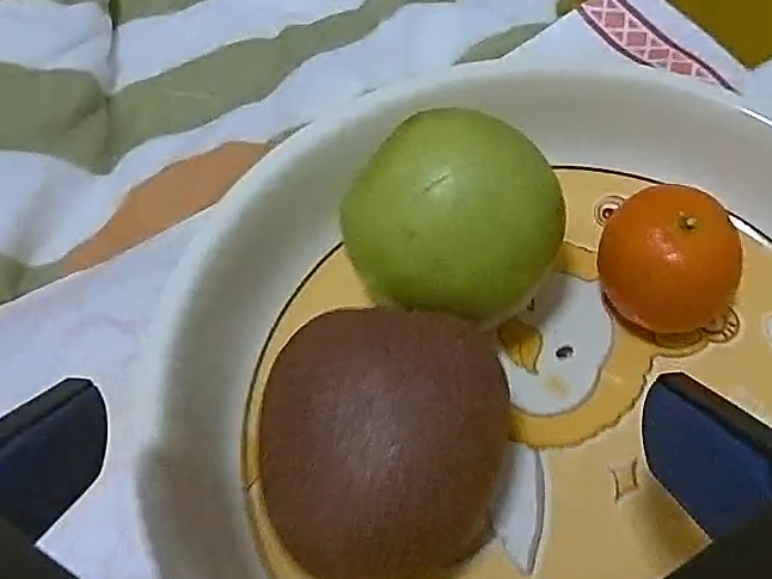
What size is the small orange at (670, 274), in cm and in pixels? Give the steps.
Actual size ≈ 3.7 cm
Endpoints: (670, 185), (670, 334)
Apparent size = 334 - 185 = 149 px
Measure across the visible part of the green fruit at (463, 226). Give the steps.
Actual size ≈ 4.8 cm
Endpoints: (370, 160), (540, 280)
Apparent size = √((540 - 370)² + (280 - 160)²) = 208 px
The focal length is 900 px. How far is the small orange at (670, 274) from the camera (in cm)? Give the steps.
Depth = focal length · actual size / apparent size = 900 · 3.7 / 149 = 22.3 cm
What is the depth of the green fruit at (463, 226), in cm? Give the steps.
Depth = focal length · actual size / apparent size = 900 · 4.8 / 208 = 20.8 cm
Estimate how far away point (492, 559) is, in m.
0.189
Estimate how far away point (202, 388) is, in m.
0.199
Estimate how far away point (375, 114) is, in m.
0.237
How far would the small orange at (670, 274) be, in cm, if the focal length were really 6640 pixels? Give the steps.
Depth = focal length · actual size / apparent size = 6640 · 3.7 / 149 = 164.9 cm
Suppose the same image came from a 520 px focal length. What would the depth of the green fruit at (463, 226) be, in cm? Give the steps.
Depth = focal length · actual size / apparent size = 520 · 4.8 / 208 = 12.0 cm
